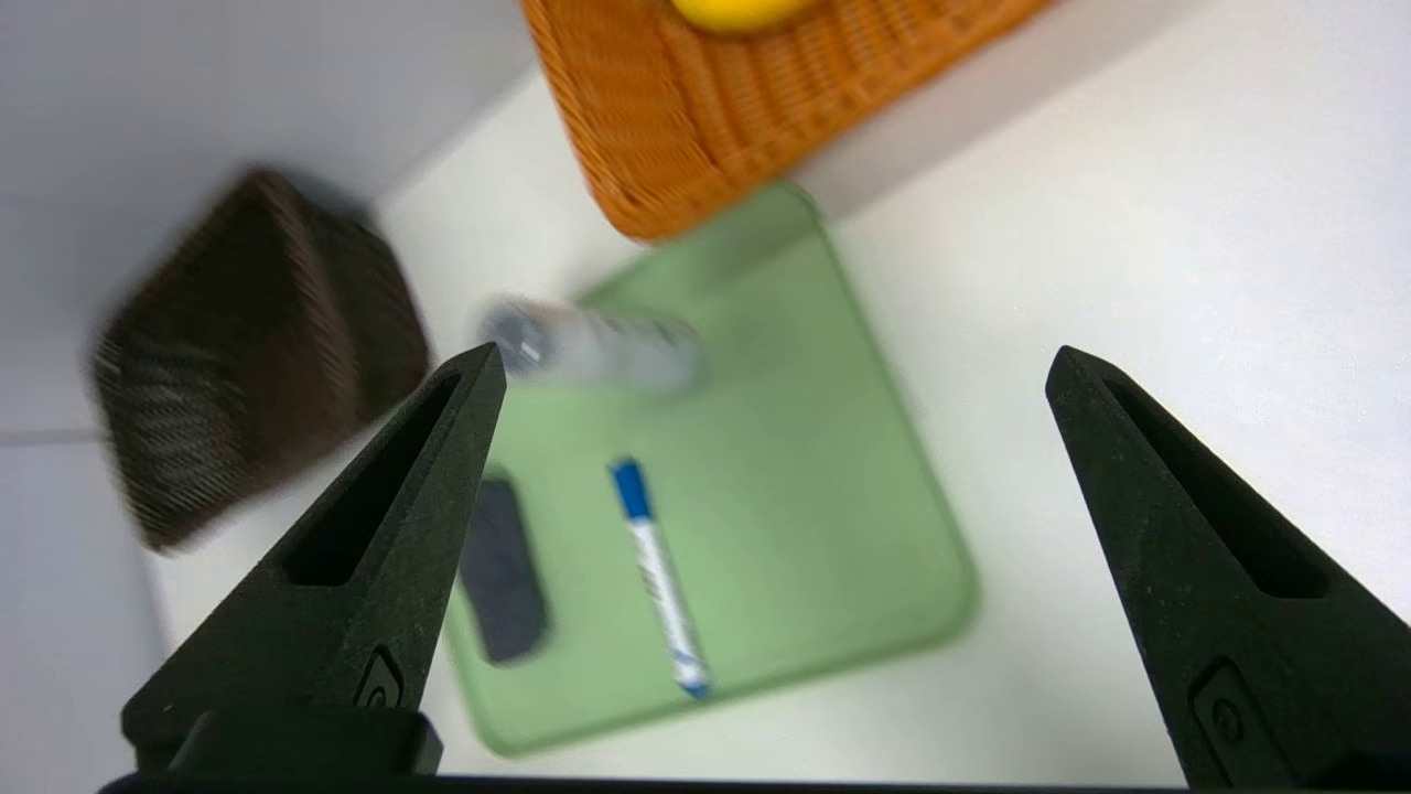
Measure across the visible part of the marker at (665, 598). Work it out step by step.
True size ≈ 15.1 cm
Endpoints: (619, 460), (699, 698)
Apparent size = sqrt((699 - 619)^2 + (698 - 460)^2) = 251 px
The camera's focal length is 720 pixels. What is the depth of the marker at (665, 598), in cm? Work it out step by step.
Distance from the camera = focal length * true size / apparent size = 720 * 15.1 / 251 = 43.3 cm
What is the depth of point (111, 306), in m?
0.564
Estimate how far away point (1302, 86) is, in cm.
29.7
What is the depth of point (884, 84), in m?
0.301
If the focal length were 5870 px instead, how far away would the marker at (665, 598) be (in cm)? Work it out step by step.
Distance from the camera = focal length * true size / apparent size = 5870 * 15.1 / 251 = 353.1 cm
